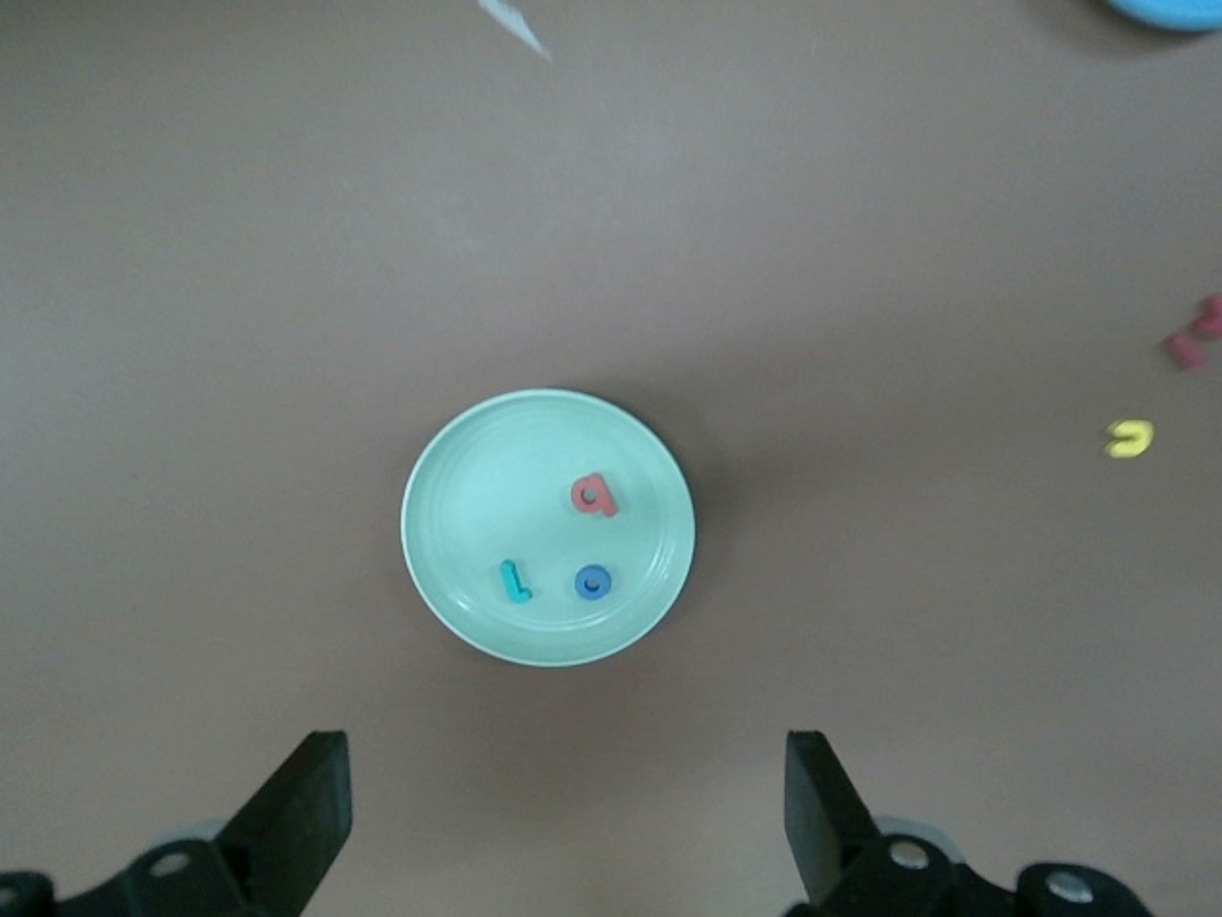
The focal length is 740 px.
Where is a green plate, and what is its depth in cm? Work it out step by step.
Pixel: (506, 514)
Endpoints: (401, 528), (694, 528)
Apparent size = 694 − 401 = 293 px
Actual size ≈ 19.8 cm
Depth = focal length × actual size ÷ apparent size = 740 × 19.8 ÷ 293 = 50.0 cm
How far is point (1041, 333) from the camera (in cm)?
49.5
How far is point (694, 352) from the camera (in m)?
0.50
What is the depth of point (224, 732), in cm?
56.5
